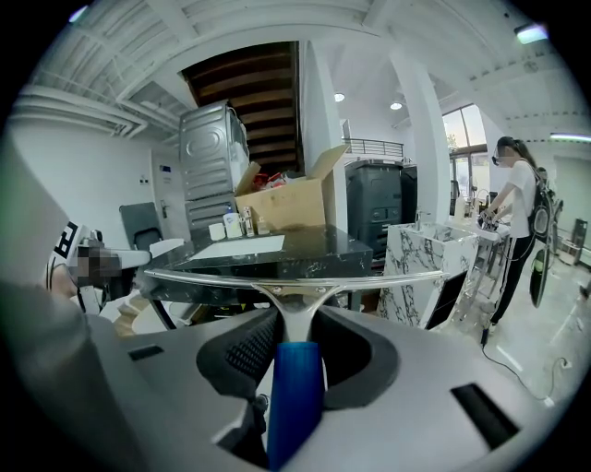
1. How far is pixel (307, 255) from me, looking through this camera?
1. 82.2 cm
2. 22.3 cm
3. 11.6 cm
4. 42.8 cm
4.
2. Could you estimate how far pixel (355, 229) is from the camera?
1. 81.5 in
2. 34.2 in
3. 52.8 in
3.
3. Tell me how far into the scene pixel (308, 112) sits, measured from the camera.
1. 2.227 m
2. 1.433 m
2.
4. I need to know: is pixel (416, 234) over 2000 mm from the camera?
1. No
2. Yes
1.
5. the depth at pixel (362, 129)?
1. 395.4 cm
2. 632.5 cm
1.
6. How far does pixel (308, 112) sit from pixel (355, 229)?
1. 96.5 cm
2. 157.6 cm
2.
